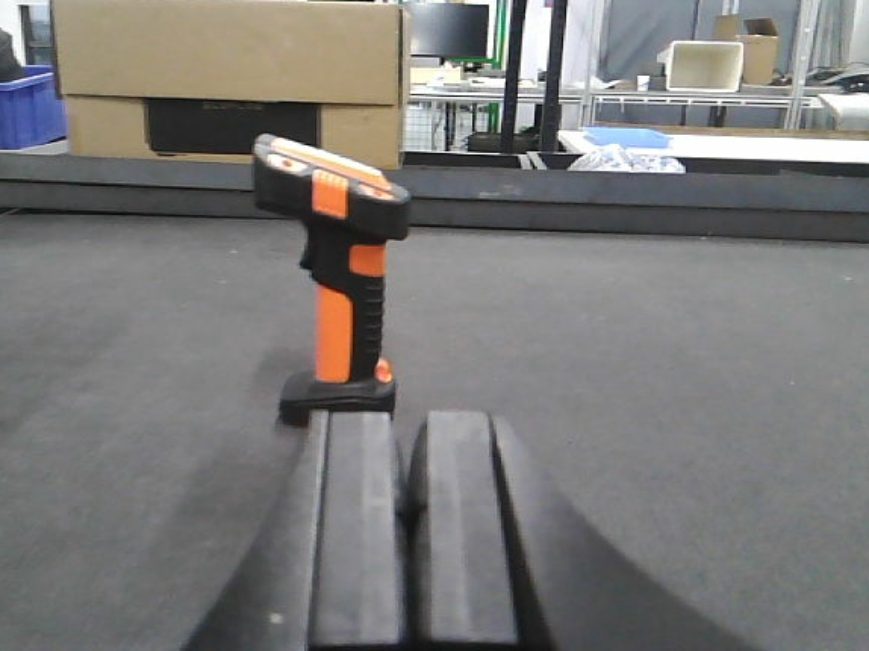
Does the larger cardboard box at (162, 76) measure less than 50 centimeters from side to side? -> yep
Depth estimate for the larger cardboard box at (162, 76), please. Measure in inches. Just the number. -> 40.6
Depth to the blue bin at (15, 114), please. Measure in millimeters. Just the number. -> 1752
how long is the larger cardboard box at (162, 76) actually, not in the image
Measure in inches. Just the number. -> 18.7
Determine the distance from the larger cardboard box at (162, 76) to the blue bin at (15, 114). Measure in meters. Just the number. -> 0.924
